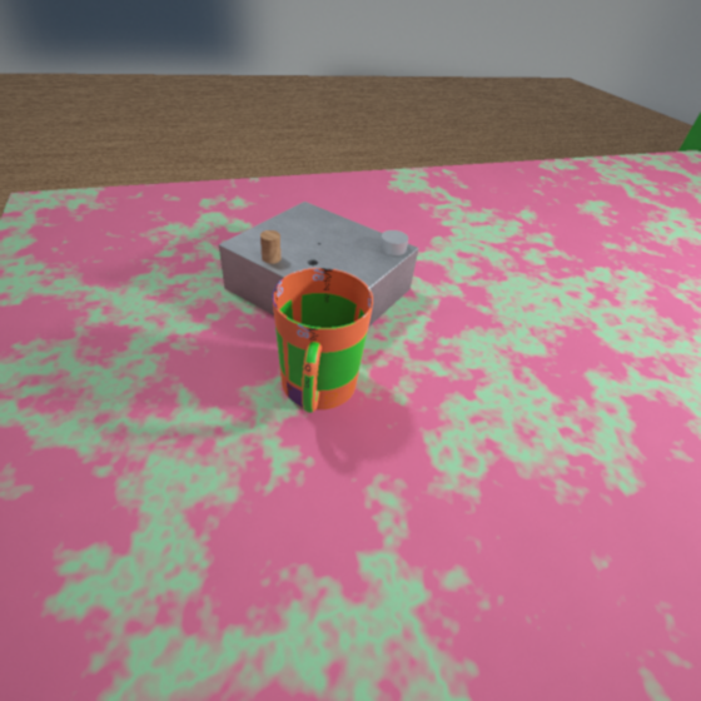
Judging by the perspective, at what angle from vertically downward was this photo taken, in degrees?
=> 47 deg
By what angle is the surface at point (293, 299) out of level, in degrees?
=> 87 deg
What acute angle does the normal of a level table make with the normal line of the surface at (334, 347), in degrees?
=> 87 deg
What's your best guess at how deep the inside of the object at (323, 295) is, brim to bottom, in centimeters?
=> 9 cm
